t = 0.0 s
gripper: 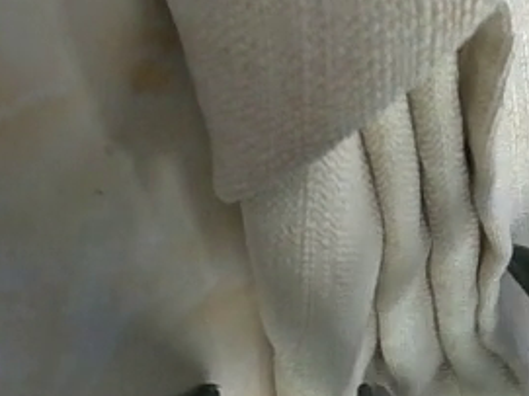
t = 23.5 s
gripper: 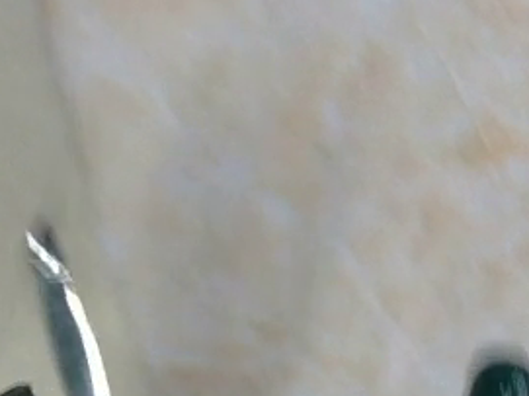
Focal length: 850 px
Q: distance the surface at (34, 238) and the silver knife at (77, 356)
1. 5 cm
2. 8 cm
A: 1. 5 cm
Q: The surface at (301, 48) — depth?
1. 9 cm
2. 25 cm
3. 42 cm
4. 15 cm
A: 3. 42 cm
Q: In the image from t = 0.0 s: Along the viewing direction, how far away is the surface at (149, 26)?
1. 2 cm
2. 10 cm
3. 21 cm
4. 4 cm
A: 2. 10 cm
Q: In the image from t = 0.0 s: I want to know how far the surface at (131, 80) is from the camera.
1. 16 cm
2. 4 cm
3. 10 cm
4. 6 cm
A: 3. 10 cm
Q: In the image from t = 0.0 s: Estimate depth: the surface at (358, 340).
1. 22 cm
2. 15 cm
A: 2. 15 cm
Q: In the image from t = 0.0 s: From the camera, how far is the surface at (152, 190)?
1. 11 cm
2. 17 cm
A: 1. 11 cm
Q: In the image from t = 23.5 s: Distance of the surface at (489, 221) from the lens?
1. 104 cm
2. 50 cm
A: 2. 50 cm
